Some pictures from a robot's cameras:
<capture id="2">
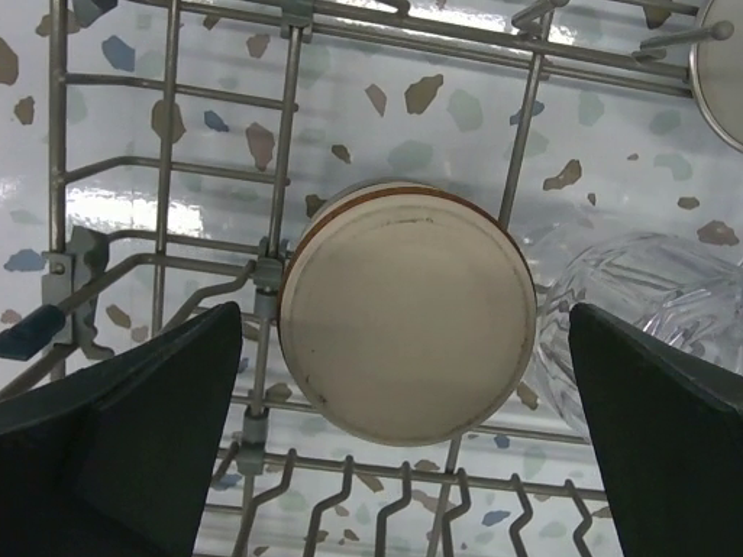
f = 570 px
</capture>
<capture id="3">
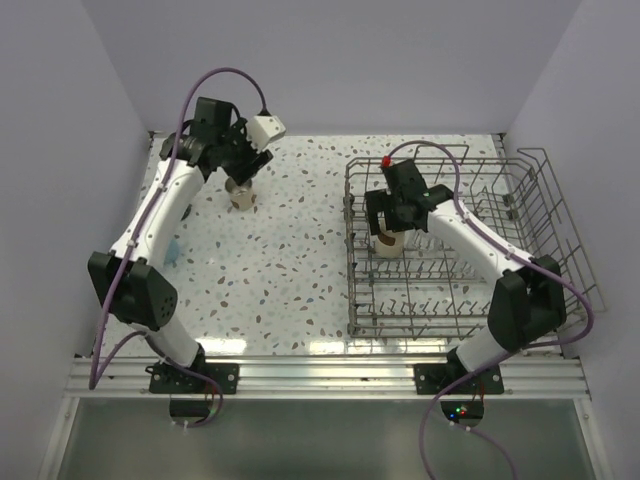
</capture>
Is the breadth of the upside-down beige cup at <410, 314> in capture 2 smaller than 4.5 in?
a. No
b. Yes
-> b
